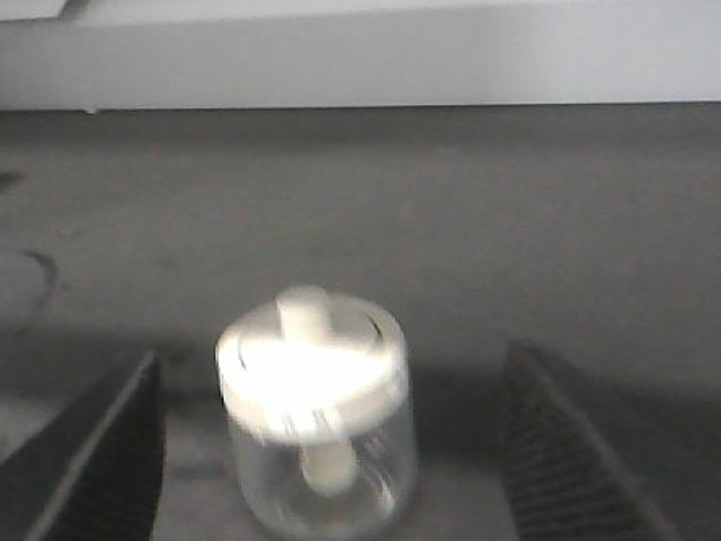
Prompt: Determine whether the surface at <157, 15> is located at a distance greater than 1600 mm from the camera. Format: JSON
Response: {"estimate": false}

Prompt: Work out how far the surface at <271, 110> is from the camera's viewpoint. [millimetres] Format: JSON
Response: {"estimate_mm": 992}

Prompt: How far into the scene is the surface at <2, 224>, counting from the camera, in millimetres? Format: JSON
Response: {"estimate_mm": 734}

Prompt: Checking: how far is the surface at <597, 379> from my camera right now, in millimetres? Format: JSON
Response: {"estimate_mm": 457}

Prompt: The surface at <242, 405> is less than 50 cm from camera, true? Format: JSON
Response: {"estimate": true}

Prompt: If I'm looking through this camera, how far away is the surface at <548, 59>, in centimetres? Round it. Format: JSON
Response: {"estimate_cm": 88}

